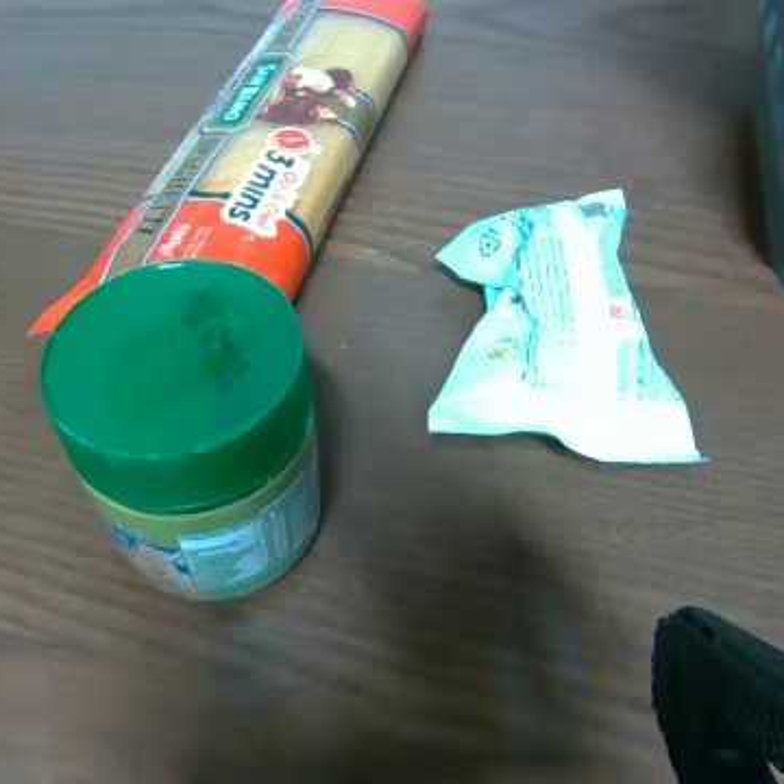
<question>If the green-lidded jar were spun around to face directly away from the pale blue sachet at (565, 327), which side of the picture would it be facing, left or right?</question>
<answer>left</answer>
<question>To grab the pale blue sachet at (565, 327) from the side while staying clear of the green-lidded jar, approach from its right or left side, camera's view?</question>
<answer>right</answer>
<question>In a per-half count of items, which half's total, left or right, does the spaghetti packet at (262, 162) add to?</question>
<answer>left</answer>
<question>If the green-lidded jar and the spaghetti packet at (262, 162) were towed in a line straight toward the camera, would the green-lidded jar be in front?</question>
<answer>yes</answer>
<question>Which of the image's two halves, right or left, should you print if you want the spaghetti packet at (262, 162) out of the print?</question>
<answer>right</answer>
